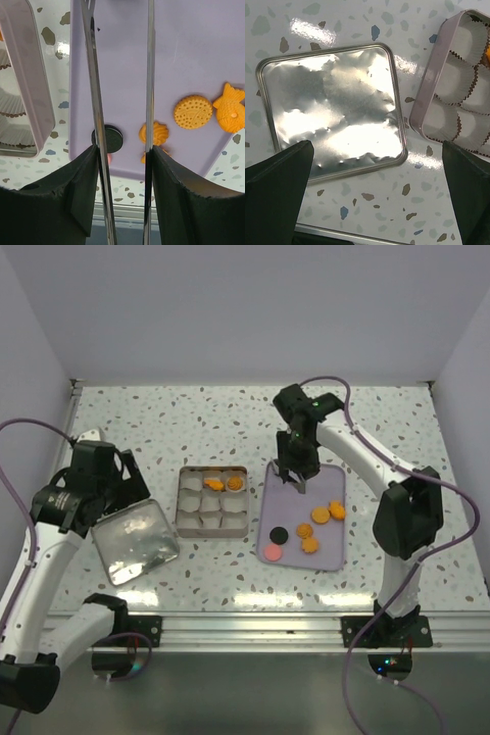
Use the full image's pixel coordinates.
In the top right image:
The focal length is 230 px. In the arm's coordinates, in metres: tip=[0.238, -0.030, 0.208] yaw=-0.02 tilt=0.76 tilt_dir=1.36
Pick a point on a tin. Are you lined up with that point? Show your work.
Tin: pixel (436, 69)
Spot straight below the gripper: (359, 110)
Error right in the picture ≈ 0.102 m
Error up in the picture ≈ 0.058 m
Picture right, in the arm's axes = (cos(yaw), sin(yaw)) = (cos(-0.02), sin(-0.02)) = (1.000, -0.020)
Picture up, in the arm's axes = (-sin(yaw), cos(yaw)) = (0.020, 1.000)
Move = error right * picture right + error up * picture up = 0.102 * (1.000, -0.020) + 0.058 * (0.020, 1.000) = (0.103, 0.056) m
New position = tip + move = (0.238, -0.030) + (0.103, 0.056) = (0.341, 0.026) m
Length of the move = sqrt(0.103^2 + 0.056^2) = 0.117 m
Lined up (within 0.02 m)? 0.117 >= 0.02, so no
